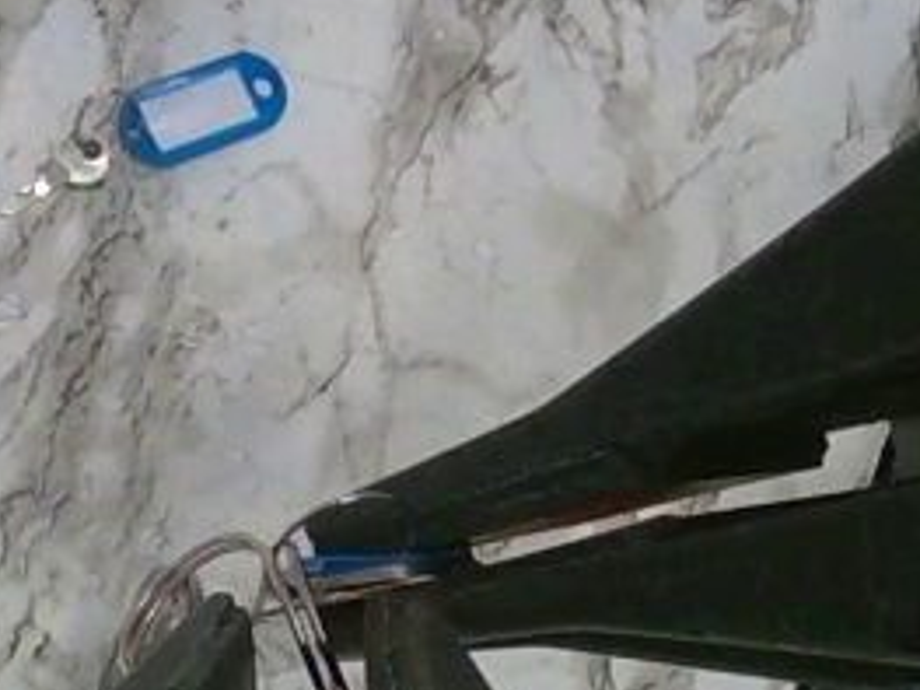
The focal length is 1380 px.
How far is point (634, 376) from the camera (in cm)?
13.8
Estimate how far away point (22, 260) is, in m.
0.345
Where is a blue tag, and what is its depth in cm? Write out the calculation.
Location: (229, 99)
Endpoints: (120, 139), (282, 80)
Apparent span = √((282 − 120)² + (139 − 80)²) = 172 px
True span ≈ 4.8 cm
Distance = focal length × true span ÷ apparent span = 1380 × 4.8 ÷ 172 = 38.5 cm
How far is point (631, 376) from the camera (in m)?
0.138
